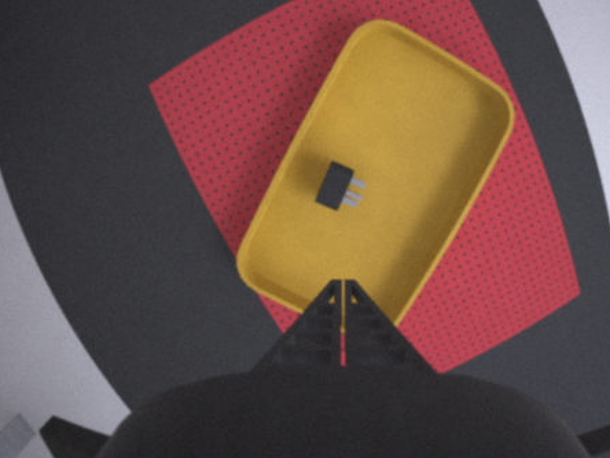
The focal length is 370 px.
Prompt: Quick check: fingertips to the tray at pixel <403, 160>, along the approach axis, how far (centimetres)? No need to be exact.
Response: Around 26 centimetres.

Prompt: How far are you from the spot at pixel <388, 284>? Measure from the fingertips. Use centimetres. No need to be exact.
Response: Around 29 centimetres.

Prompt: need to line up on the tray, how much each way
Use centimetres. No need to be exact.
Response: Right: 6 centimetres and up: 3 centimetres.

